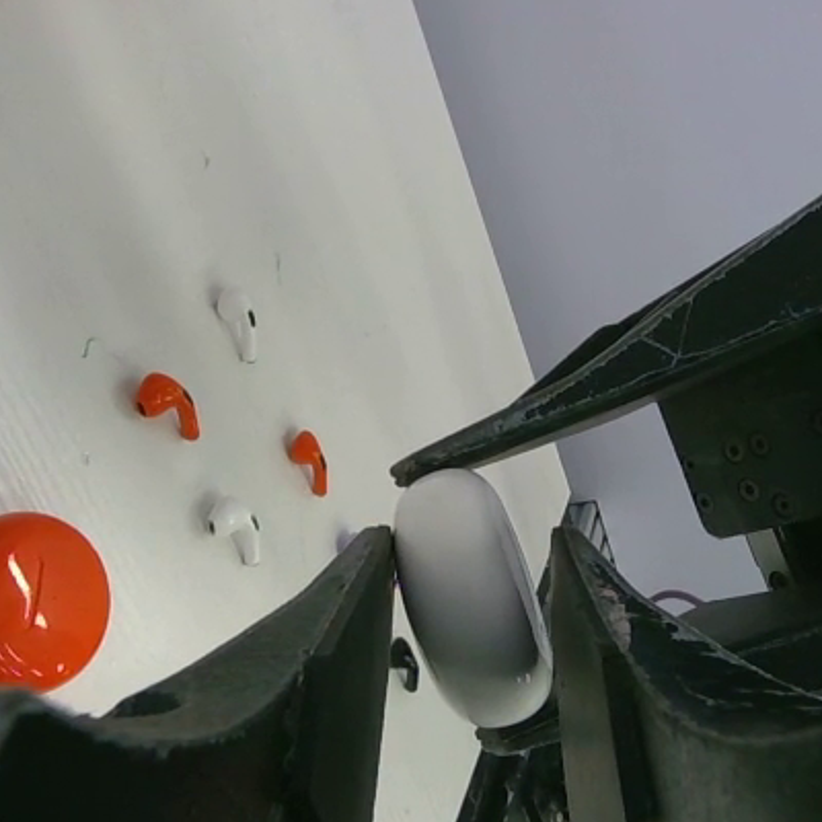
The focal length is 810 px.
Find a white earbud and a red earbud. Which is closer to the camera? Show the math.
White earbud: at (233, 301), depth ≈ 34.5 cm
Red earbud: at (161, 393), depth ≈ 28.2 cm
Comparison: 28.2 < 34.5
Answer: red earbud
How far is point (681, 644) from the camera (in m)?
0.09
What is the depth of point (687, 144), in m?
0.72
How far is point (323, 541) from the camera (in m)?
0.38
